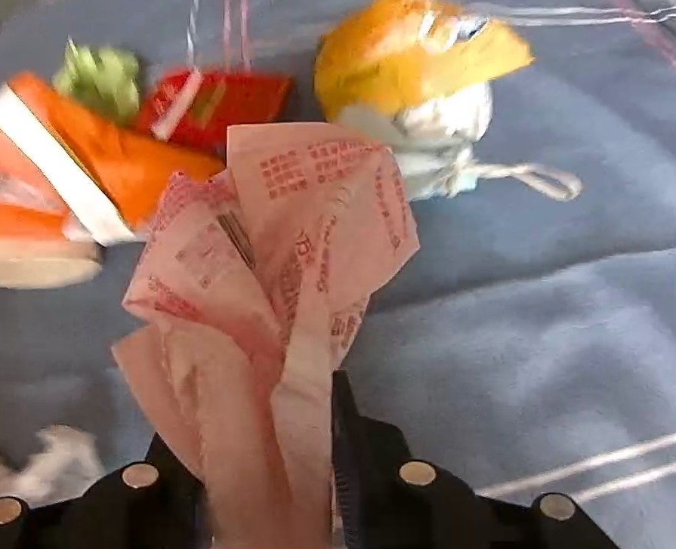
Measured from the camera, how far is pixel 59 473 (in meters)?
0.17

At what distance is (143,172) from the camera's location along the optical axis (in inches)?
8.60

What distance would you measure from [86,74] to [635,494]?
0.40m

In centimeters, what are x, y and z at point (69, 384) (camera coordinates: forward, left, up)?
(20.8, 13.8, -5.8)

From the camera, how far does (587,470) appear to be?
0.551 feet

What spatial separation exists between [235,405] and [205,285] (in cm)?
3.0

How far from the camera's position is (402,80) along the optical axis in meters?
0.21

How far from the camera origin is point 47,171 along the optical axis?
0.20m

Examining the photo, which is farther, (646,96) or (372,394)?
(646,96)

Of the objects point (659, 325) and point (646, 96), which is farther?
point (646, 96)

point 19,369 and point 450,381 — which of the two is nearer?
point 450,381

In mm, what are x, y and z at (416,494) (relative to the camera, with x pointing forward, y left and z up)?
(73, -14, -38)

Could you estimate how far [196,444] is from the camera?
0.09 metres

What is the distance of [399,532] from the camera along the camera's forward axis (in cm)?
6.9

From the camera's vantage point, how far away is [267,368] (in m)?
0.09

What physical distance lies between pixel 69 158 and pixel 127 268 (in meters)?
0.07

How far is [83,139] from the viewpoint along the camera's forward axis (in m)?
0.21

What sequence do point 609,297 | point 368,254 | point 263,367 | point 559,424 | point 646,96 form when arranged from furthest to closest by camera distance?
1. point 646,96
2. point 609,297
3. point 559,424
4. point 368,254
5. point 263,367

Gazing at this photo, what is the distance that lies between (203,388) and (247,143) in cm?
6.8

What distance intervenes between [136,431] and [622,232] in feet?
0.87

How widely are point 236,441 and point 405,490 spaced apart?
0.03m

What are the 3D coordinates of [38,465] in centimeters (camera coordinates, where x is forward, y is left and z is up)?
(17.0, 13.7, -9.1)

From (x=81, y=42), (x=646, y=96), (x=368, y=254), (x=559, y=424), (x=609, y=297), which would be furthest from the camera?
(x=81, y=42)
